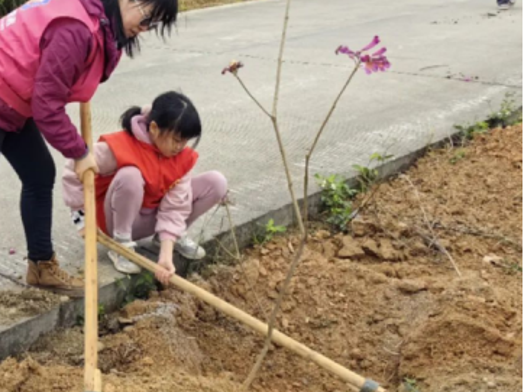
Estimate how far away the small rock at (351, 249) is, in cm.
360.4
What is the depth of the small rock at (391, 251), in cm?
356.2
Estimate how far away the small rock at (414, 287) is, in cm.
320.1
